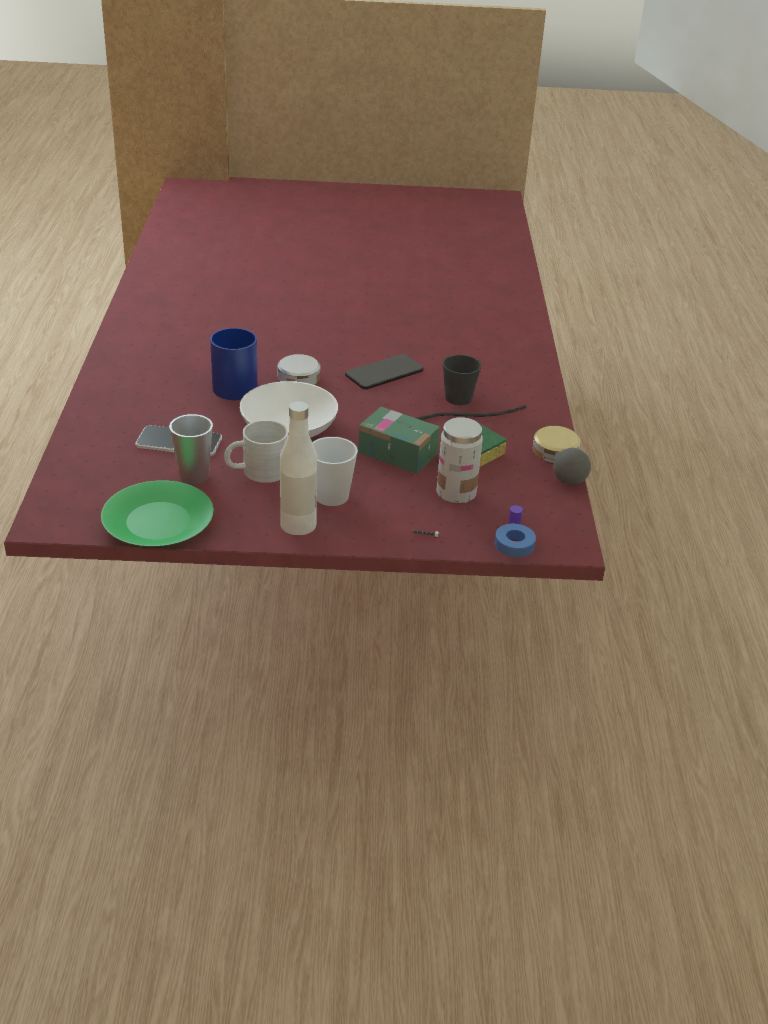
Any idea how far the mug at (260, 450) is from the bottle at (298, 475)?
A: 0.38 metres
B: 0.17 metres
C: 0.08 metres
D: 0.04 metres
B: 0.17 metres
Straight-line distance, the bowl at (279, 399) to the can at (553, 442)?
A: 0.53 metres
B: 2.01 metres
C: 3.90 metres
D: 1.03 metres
A: 0.53 metres
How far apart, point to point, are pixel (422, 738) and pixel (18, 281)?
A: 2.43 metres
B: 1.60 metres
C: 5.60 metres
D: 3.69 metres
A: 2.43 metres
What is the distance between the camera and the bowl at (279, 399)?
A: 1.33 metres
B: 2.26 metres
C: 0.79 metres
B: 2.26 metres
